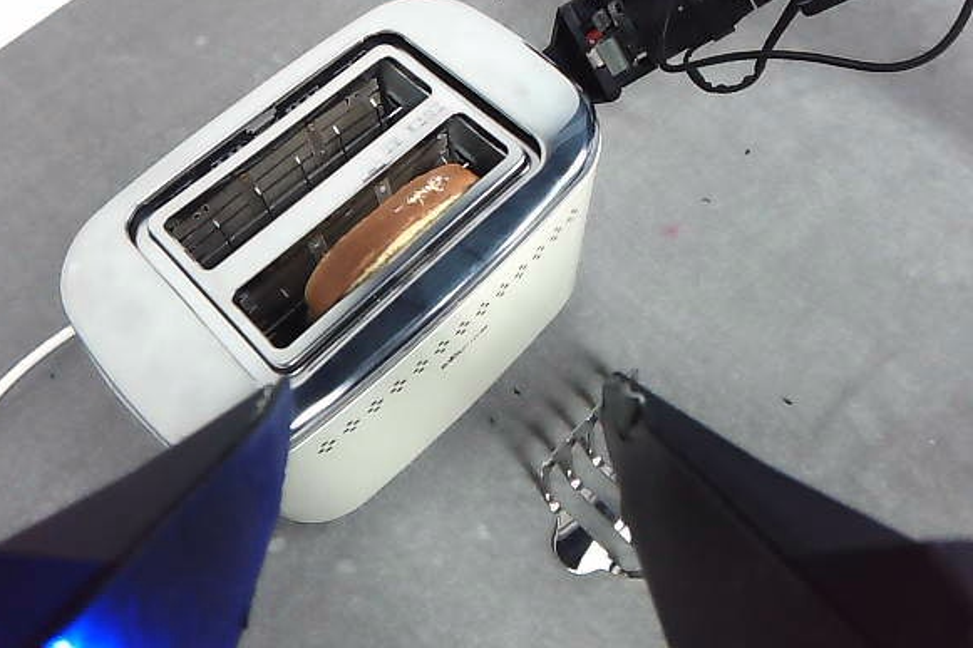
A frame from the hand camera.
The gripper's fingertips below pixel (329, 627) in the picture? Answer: No.
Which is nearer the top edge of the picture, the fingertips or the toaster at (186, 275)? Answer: The toaster at (186, 275).
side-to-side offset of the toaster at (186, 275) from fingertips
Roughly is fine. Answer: Left 5 inches.
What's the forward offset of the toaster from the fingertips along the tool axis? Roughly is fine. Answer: Approx. 8 inches.
